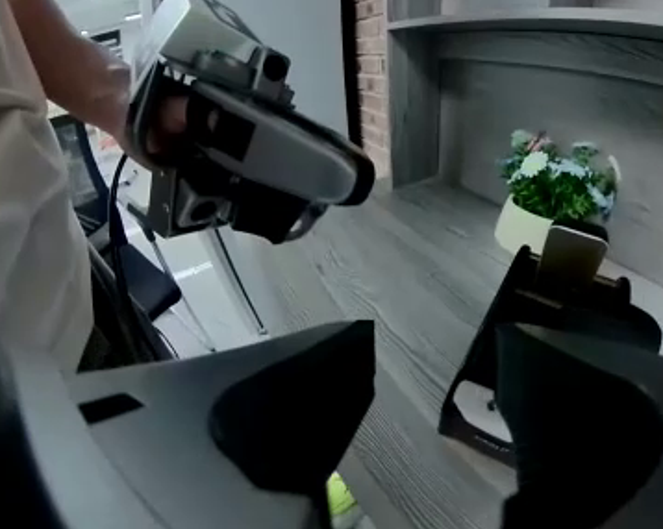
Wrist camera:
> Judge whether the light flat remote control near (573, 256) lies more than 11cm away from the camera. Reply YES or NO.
YES
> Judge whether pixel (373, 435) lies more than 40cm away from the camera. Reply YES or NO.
NO
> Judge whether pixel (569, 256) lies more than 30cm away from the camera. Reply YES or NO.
NO
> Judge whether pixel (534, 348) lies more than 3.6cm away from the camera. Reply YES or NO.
YES
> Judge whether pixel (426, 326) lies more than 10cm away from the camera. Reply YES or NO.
YES
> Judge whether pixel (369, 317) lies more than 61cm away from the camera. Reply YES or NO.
NO
